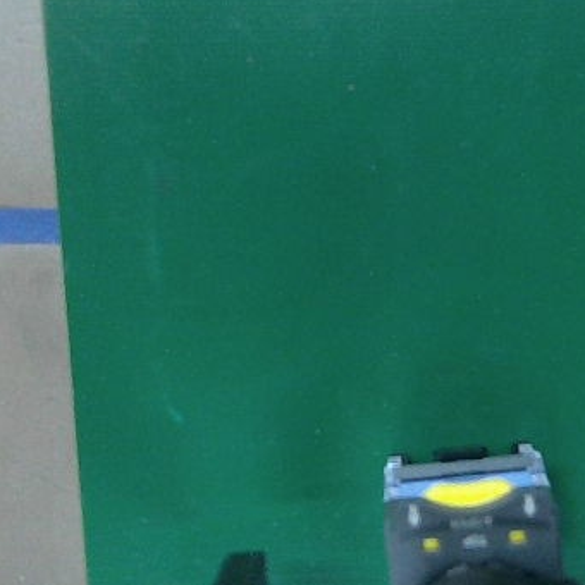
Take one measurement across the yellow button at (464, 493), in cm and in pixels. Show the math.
Real size ≈ 1.6 cm
Edges: (425, 497), (511, 490)
Size in pixels = √((511 − 425)² + (497 − 490)²) = 86 px
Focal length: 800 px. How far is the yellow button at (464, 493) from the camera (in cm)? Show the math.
Distance from the camera = focal length × real size / size in pixels = 800 × 1.6 / 86 = 14.9 cm
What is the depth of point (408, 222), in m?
0.153
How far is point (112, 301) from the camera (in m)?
0.155
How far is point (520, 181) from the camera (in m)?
0.151
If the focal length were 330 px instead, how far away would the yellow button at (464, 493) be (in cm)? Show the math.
Distance from the camera = focal length × real size / size in pixels = 330 × 1.6 / 86 = 6.1 cm
